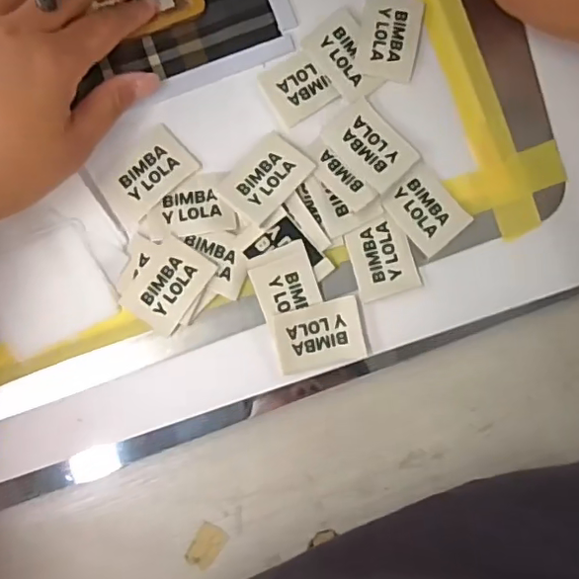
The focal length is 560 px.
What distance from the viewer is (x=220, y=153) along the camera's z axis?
31.6 cm

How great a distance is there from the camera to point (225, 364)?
0.313 m

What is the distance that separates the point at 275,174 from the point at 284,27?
0.089 metres

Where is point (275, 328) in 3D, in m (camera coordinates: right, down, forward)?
(-0.008, 0.022, 0.308)

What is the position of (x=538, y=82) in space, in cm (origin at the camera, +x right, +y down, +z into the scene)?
(14.6, -12.1, 32.4)

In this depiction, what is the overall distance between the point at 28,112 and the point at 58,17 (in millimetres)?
56

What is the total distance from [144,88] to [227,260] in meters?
0.105

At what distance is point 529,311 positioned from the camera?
32.2cm

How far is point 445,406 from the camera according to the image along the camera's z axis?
330mm

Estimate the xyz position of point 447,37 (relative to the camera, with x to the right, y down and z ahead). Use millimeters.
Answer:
(92, -147, 322)

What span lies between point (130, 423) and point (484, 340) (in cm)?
20.8

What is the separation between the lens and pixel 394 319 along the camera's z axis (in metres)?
0.315

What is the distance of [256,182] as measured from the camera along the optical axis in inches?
12.19

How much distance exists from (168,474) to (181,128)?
7.95 inches

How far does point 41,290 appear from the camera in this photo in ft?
1.000

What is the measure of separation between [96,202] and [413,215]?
0.179 meters

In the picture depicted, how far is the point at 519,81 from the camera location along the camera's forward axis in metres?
0.323

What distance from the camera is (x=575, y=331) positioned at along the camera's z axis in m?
0.328
